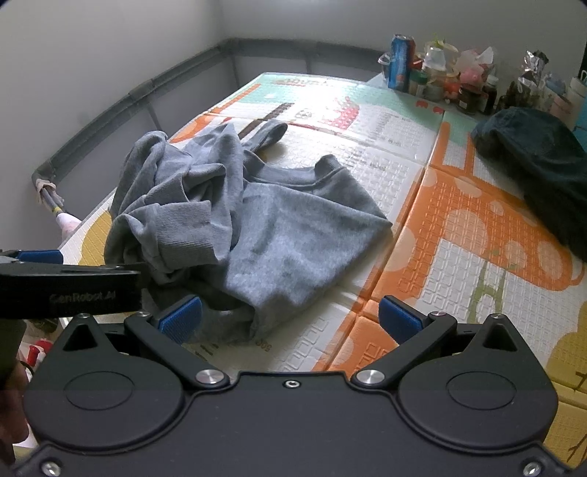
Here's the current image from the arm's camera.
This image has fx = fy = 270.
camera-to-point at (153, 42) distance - 109.5 cm
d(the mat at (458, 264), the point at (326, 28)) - 145.1 cm
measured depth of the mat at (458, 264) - 32.1 cm
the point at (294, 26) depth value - 127.2 cm
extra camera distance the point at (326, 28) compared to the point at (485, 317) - 93.1 cm
